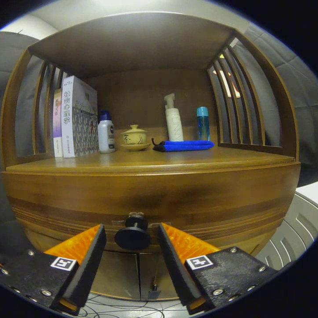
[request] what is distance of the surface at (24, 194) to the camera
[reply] Somewhere near 15.3cm.
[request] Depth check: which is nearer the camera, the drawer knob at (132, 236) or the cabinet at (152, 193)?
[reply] The drawer knob is the nearer one.
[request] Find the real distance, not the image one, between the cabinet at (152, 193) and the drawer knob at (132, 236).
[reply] My estimate is 5.8cm.
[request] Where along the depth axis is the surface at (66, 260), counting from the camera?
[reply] The surface at (66, 260) sits about 5.3cm away.
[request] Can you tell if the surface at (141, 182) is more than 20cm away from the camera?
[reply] nope
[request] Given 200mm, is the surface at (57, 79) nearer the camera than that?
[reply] nope
